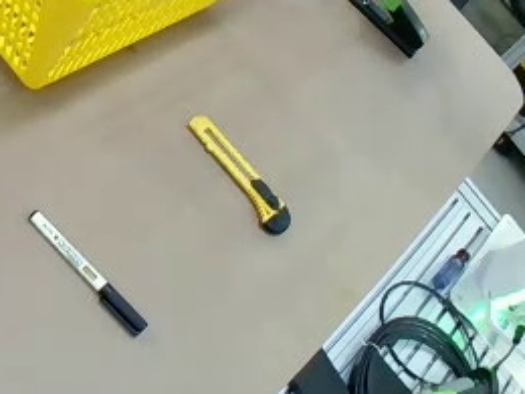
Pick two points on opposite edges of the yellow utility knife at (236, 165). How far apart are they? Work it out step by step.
Physical size ≈ 14.5 cm
Edges: (199, 115), (284, 231)
Size in the image = sqrt((284 - 199)^2 + (231 - 115)^2) = 144 px
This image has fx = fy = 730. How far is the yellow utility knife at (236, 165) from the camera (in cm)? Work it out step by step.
Depth = focal length * physical size / size in the image = 730 * 14.5 / 144 = 73.5 cm
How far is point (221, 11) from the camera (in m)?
0.848
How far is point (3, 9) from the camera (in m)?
0.619
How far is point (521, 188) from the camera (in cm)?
245.3
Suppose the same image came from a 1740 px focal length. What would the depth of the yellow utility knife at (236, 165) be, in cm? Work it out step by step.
Depth = focal length * physical size / size in the image = 1740 * 14.5 / 144 = 175.2 cm
